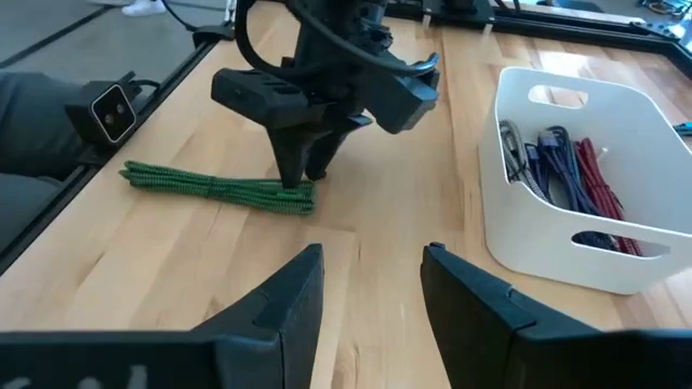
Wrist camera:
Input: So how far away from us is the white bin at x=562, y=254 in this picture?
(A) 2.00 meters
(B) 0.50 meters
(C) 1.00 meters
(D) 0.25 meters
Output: (D) 0.25 meters
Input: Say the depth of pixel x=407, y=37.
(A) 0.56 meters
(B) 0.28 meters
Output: (A) 0.56 meters
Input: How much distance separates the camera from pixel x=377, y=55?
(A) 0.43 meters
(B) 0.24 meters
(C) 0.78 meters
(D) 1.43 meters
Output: (B) 0.24 meters
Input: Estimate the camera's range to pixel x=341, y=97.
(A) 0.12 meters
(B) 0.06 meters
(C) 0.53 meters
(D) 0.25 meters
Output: (D) 0.25 meters
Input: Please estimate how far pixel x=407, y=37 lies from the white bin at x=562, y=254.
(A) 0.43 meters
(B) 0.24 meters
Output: (A) 0.43 meters
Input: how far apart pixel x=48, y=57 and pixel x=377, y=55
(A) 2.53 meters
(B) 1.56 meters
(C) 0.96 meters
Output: (A) 2.53 meters
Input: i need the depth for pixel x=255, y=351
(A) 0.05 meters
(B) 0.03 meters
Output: (A) 0.05 meters
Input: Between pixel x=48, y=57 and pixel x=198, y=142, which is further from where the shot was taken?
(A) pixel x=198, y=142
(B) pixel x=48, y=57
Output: (B) pixel x=48, y=57
